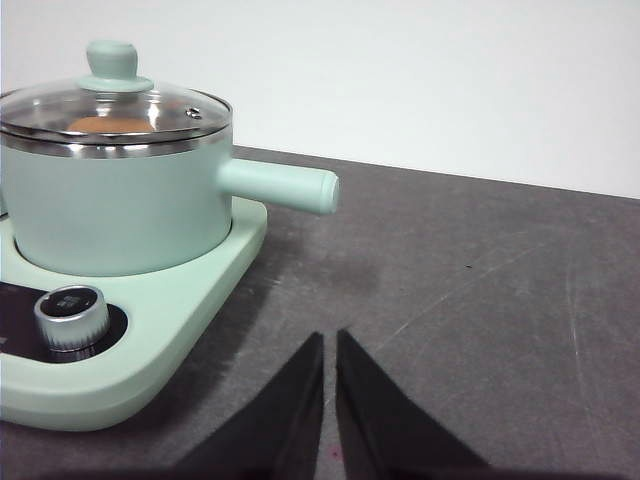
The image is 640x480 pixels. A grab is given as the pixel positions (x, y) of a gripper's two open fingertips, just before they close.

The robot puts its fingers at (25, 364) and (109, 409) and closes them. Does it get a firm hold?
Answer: No

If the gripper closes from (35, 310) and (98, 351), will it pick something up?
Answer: Yes

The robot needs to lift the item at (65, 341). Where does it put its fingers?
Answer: [[14, 339], [129, 312]]

